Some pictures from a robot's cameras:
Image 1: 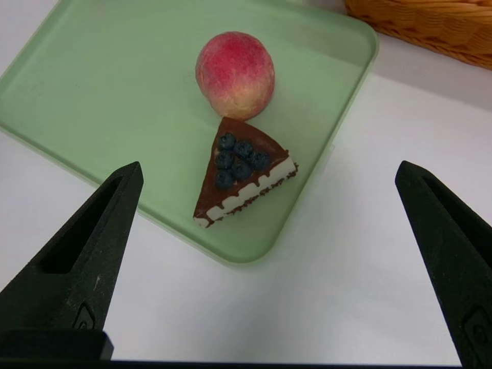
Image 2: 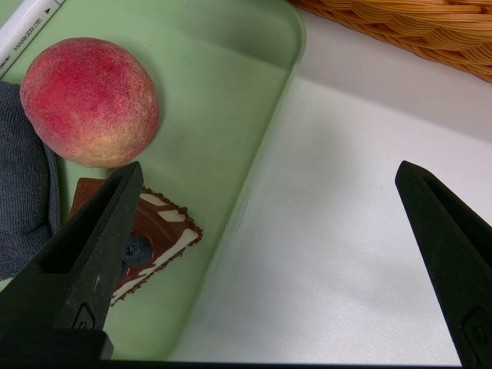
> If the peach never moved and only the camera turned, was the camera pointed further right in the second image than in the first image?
yes
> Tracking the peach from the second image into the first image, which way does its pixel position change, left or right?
right
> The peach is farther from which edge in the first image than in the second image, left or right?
left
